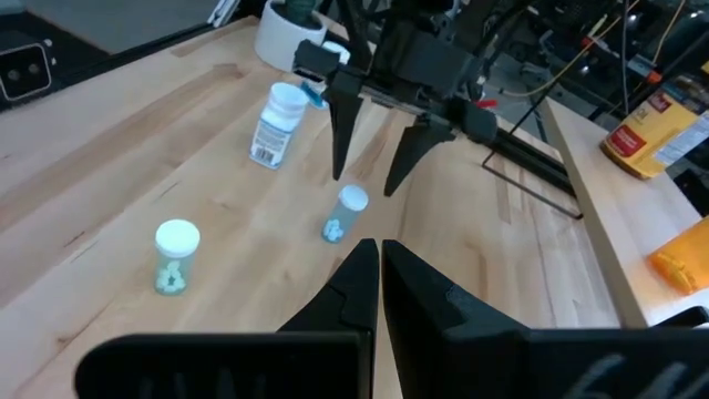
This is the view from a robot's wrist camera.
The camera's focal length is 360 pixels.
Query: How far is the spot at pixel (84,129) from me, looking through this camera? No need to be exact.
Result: In this image, the depth of the spot at pixel (84,129) is roughly 34 cm.
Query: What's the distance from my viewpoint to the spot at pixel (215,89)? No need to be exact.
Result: The spot at pixel (215,89) sits 47 cm from the camera.
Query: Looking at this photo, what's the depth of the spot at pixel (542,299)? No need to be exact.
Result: Seen from the camera, the spot at pixel (542,299) lies at a depth of 44 cm.
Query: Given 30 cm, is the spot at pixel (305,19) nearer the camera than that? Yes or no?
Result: no
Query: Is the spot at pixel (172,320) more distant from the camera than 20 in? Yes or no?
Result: no
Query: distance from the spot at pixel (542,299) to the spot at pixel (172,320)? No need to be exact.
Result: In the real scene, the spot at pixel (542,299) and the spot at pixel (172,320) are separated by 41 cm, point to point.
